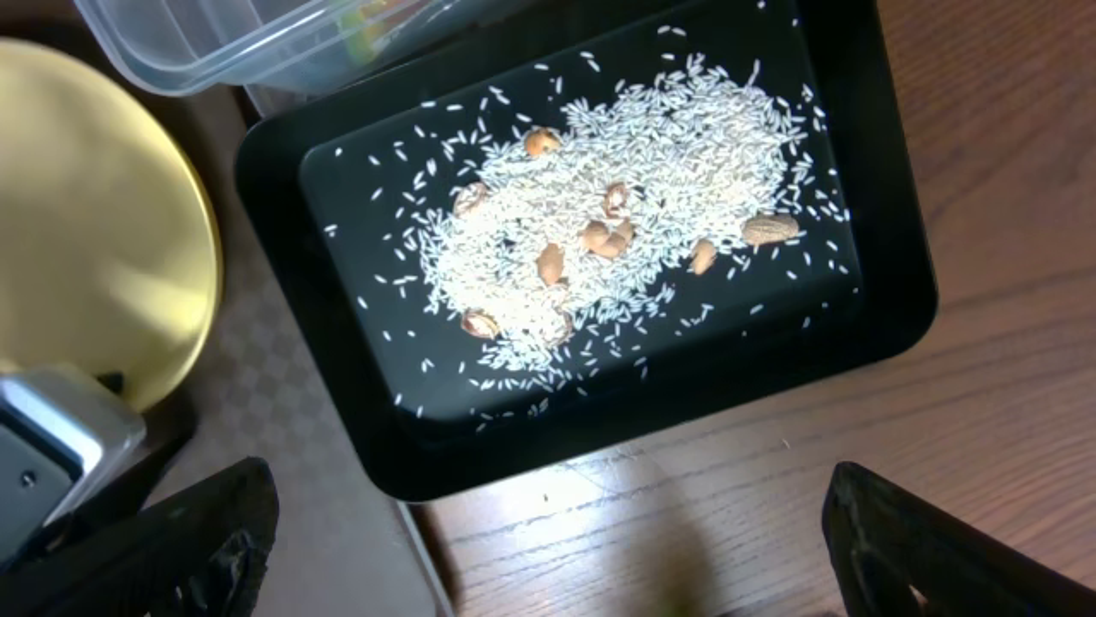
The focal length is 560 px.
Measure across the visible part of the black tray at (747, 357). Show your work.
True span ≈ 27.5 cm
Edges: (295, 314), (897, 123)
Span in the image = √((897 − 295)² + (314 − 123)²) = 632 px
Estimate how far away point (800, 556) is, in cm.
31.6
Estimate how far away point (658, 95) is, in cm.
26.1
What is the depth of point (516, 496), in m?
0.312
